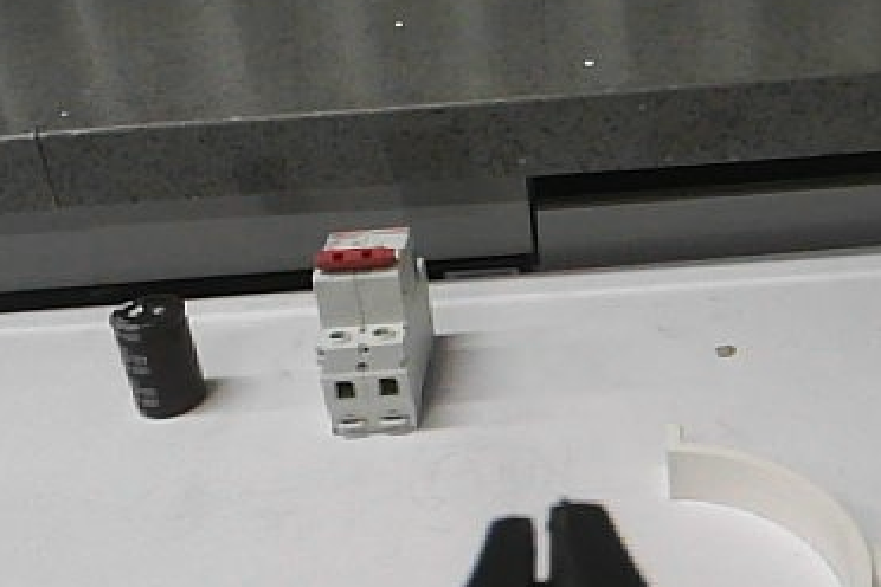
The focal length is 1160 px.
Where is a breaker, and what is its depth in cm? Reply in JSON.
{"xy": [368, 273], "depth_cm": 46.2}
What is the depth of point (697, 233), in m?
0.591
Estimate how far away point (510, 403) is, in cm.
49.0
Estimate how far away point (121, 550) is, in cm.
42.7
